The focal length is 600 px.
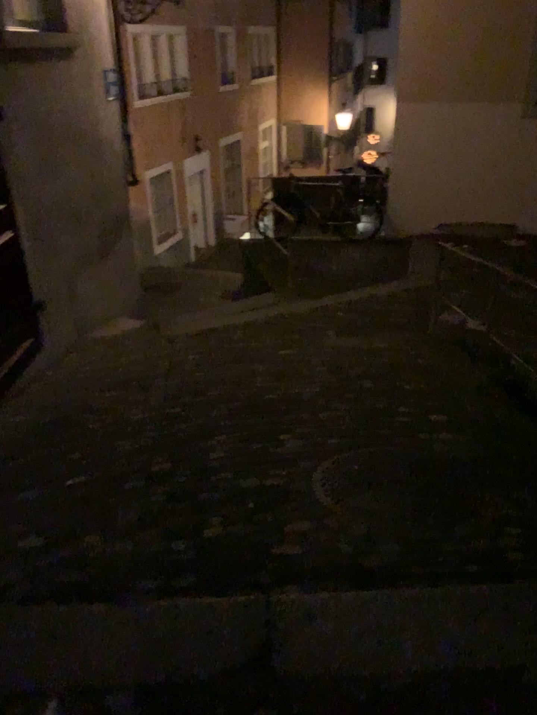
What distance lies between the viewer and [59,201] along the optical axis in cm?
480

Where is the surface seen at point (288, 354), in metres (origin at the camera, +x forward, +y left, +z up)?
(4.64, -0.16, -0.04)

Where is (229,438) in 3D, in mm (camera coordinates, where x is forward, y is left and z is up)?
(3188, 202, -474)

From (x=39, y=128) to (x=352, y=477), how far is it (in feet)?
11.5

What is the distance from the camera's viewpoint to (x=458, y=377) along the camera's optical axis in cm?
397

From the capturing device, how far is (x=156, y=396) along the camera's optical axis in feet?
12.6

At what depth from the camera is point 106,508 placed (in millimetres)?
2520

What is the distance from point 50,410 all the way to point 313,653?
2490mm

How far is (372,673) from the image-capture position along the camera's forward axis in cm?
157

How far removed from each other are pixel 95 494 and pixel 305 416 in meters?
1.28

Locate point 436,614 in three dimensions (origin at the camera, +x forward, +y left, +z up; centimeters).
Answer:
(174, -49, -77)

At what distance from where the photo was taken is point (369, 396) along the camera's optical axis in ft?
12.0

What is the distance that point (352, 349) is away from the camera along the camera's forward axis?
15.3 feet

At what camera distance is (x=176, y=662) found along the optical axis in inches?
63.9

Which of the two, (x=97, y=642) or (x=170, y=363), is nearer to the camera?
(x=97, y=642)

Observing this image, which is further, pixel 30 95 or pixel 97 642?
pixel 30 95

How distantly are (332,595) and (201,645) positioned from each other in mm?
432

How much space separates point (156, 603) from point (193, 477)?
3.12 ft

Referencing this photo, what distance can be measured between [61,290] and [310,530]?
3302 millimetres

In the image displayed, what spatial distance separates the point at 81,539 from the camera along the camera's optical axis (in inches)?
90.0
